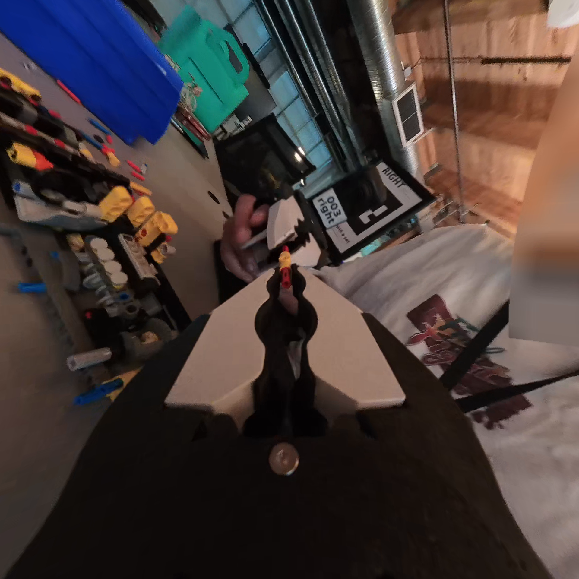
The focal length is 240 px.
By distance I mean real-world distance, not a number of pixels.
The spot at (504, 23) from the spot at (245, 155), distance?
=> 319.6 centimeters
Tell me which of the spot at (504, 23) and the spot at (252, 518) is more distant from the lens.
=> The spot at (504, 23)
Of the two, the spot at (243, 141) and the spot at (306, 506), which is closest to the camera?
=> The spot at (306, 506)
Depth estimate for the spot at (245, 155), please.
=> 126.1 centimeters
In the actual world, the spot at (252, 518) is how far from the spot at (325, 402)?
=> 3.4 centimeters
